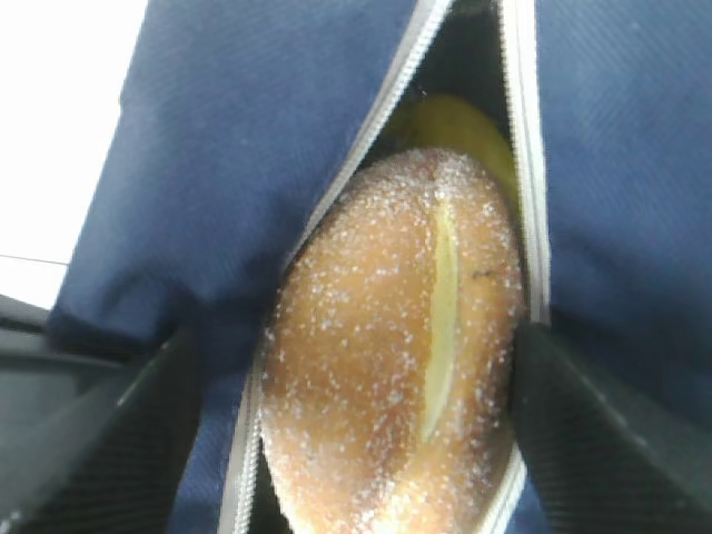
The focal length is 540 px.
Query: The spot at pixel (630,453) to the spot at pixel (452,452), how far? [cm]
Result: roughly 4.1 centimeters
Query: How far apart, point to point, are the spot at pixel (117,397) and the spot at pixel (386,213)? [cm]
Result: roughly 5.9 centimeters
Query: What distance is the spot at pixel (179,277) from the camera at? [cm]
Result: roughly 11.0 centimeters
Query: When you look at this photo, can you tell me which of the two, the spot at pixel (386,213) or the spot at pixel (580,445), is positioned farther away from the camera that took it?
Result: the spot at pixel (386,213)
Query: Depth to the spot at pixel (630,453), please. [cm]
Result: roughly 7.4 centimeters
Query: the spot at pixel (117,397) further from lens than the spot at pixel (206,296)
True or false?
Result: false
